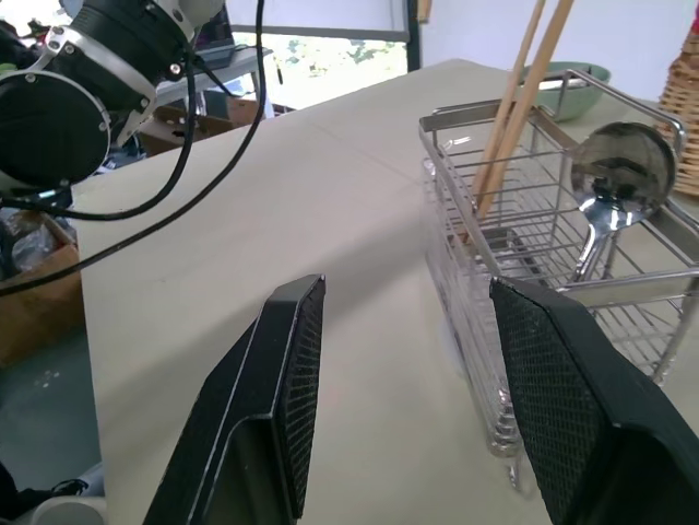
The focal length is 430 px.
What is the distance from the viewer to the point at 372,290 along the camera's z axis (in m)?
0.38

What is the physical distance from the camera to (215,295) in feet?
1.34

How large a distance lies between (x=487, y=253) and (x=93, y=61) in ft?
0.78

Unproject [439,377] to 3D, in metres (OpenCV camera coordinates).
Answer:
(0.066, 0.080, 0.299)

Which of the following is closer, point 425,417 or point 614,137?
point 614,137

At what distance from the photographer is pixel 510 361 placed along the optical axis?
0.297ft

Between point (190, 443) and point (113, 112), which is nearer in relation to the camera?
point (190, 443)

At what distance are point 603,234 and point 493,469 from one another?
14.3 cm

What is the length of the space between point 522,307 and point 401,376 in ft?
0.76

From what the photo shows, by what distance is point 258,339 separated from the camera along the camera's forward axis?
70 millimetres

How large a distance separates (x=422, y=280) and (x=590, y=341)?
316mm

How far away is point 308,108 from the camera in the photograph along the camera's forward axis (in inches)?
31.08

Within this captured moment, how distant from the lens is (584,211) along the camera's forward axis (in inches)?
8.35

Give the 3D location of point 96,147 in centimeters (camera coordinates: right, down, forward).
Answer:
(-13.9, -6.5, 24.1)

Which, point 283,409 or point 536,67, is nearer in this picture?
point 283,409

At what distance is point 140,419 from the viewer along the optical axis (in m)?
0.31

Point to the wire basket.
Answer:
(567, 251)

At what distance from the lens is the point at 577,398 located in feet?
0.21
